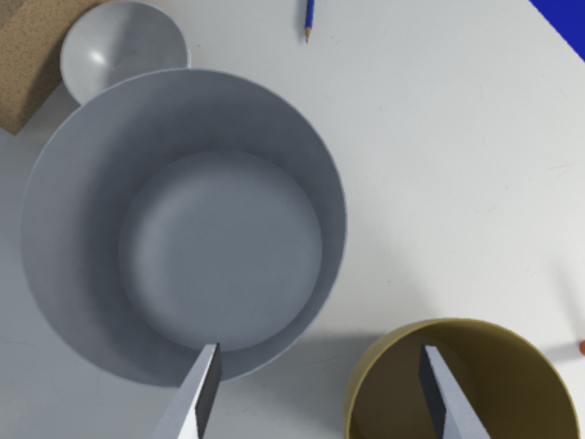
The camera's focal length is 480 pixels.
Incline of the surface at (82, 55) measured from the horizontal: 60 degrees
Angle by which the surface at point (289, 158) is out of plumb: 5 degrees
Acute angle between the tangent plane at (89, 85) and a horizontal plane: 53 degrees
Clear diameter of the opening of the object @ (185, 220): 8.9in
